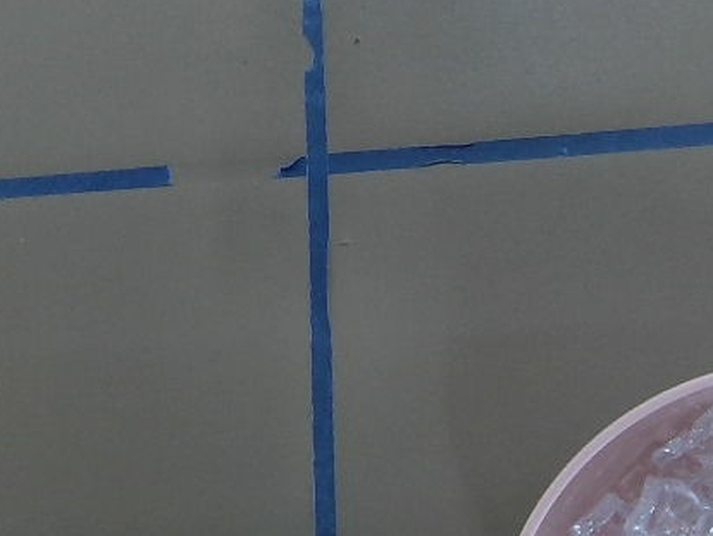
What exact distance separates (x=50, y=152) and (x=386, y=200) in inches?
6.69

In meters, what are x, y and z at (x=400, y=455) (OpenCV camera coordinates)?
(0.020, 0.083, 0.357)

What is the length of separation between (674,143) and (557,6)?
0.083m

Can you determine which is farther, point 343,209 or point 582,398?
point 343,209

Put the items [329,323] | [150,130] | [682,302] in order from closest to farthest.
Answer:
[682,302] → [329,323] → [150,130]

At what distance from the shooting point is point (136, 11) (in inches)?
15.71

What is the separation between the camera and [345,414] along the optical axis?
364mm

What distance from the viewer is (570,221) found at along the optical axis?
1.144 ft

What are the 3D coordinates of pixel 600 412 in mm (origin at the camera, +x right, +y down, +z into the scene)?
(105, 63, 340)

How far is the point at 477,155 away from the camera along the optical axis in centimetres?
36.0

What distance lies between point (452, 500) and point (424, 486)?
1.3cm

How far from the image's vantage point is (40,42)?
1.340 feet

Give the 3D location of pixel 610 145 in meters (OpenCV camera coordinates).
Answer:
(0.114, -0.055, 0.348)

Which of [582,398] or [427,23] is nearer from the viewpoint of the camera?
[582,398]

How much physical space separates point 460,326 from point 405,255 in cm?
4.1

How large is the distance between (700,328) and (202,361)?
8.83 inches

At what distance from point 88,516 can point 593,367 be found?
24.2 cm

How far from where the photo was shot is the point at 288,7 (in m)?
0.383

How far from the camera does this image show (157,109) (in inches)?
15.47

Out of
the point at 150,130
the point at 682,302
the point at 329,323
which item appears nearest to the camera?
the point at 682,302

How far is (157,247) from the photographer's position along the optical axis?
0.388m

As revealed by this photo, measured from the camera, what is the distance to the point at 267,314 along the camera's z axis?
374 millimetres
